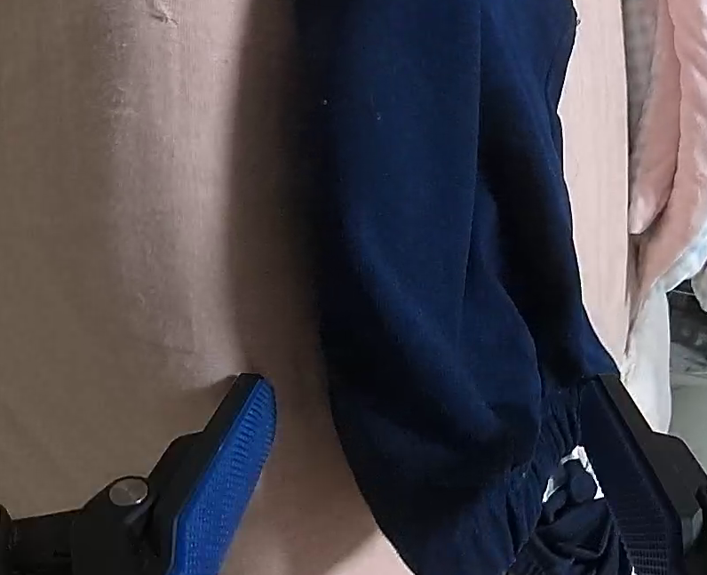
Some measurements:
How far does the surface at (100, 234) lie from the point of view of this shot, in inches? 3 in.
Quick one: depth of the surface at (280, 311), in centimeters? 12 cm.
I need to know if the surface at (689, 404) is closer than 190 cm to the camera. Yes.
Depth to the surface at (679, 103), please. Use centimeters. 69 cm.
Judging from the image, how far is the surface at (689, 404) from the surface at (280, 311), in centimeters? 156 cm.
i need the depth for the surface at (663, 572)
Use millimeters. 63 mm.
